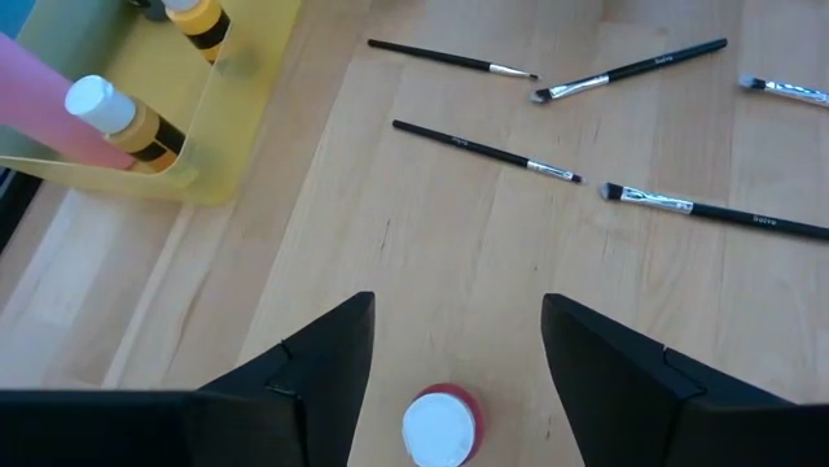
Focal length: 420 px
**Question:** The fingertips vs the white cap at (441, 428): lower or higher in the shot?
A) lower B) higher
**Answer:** B

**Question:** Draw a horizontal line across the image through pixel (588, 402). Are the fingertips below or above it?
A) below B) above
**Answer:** B

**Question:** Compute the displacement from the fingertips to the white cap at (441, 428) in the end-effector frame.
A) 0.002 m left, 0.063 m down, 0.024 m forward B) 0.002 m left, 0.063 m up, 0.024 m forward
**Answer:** A

